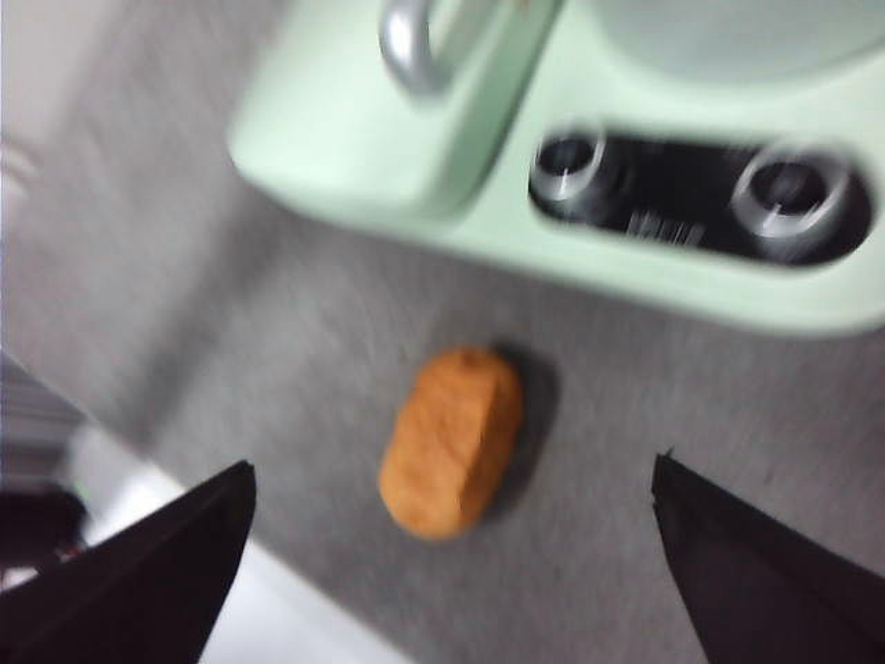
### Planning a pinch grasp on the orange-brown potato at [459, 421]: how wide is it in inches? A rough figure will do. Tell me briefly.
Around 2 inches, I'd say.

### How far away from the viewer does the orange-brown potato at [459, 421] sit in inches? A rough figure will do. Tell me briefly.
11 inches or so.

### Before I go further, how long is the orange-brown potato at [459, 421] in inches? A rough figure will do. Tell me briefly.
It's 4 inches long.

